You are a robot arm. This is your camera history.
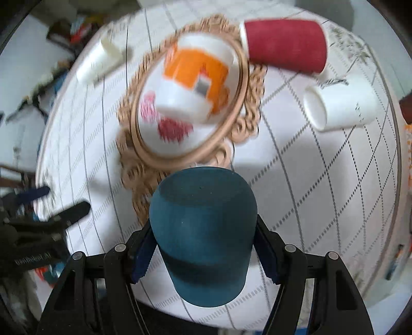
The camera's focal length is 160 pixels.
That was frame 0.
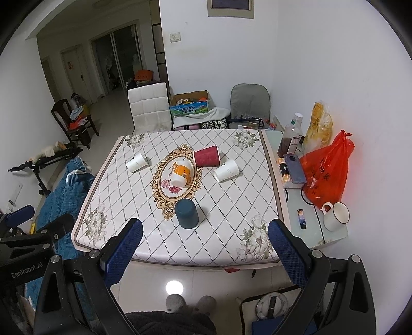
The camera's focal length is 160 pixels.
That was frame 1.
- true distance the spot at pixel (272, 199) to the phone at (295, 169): 6.4 in
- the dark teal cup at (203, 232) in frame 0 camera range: 2.8 in
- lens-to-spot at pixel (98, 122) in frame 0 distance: 10.3 in
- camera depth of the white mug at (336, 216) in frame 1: 16.6 in
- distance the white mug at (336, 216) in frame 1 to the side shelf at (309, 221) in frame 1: 4.8 in
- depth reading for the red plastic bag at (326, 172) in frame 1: 17.5 in
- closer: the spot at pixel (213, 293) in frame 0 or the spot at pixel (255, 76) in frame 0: the spot at pixel (213, 293) in frame 0
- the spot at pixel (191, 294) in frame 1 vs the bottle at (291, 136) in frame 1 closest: the bottle at (291, 136) in frame 1
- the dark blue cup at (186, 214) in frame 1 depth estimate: 18.3 in
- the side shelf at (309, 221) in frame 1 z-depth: 20.2 in
